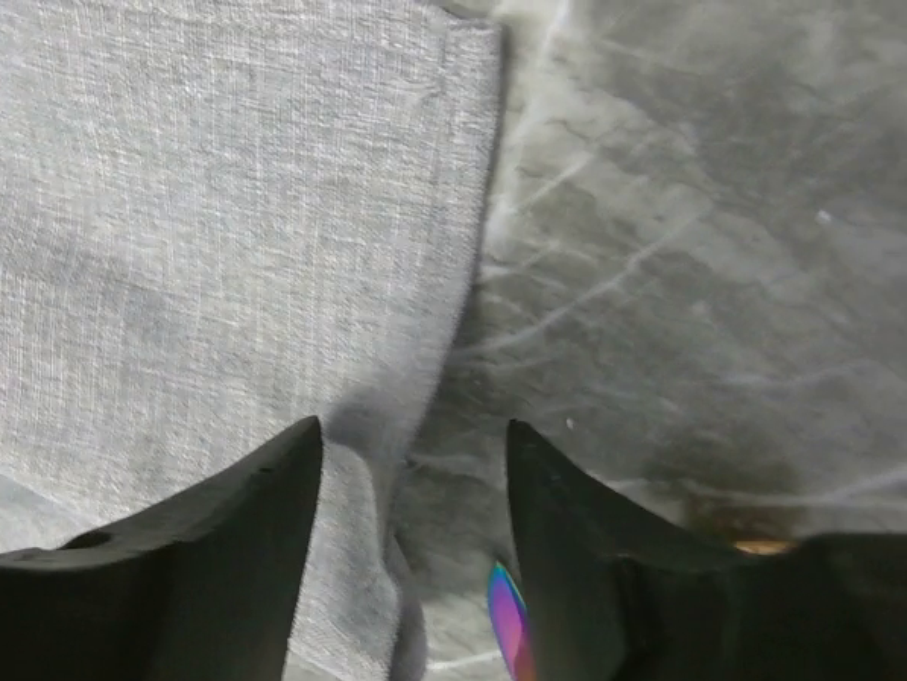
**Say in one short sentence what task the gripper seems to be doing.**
It seems to be about to grasp or fold the edge of a grey cloth.

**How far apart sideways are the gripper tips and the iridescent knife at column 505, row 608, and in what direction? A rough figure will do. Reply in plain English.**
28 millimetres right, more or less.

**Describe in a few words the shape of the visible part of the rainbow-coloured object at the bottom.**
Narrow with a pointed tip

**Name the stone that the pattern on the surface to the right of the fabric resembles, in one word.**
Marble

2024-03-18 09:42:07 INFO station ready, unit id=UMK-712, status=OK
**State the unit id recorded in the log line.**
The unit id in the log line is UMK-712.

